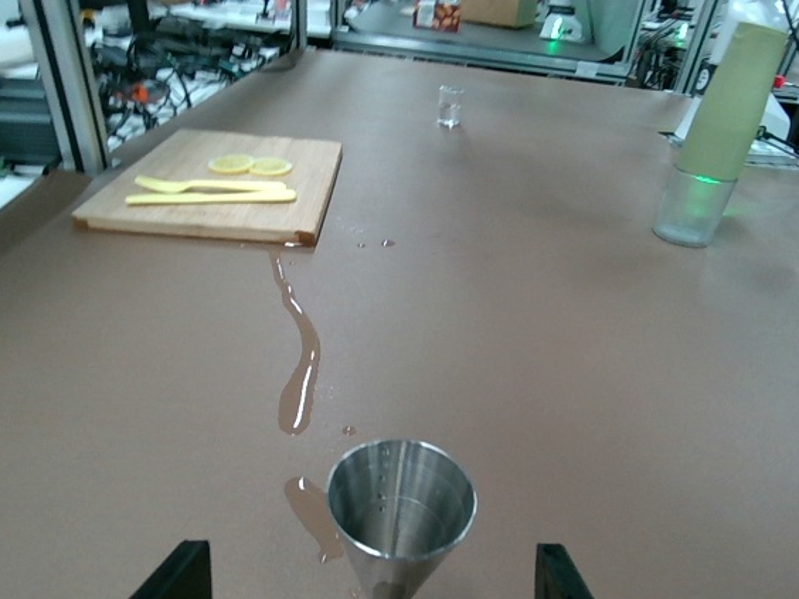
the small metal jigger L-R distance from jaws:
0.8 cm to the right
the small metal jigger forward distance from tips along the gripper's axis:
3.0 cm
